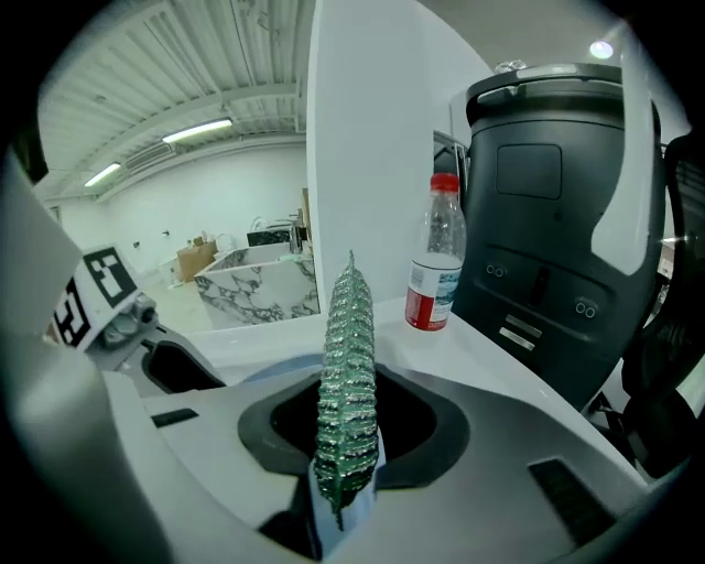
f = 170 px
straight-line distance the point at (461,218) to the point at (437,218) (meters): 0.03
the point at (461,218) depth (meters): 0.16
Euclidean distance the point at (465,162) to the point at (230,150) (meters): 4.18
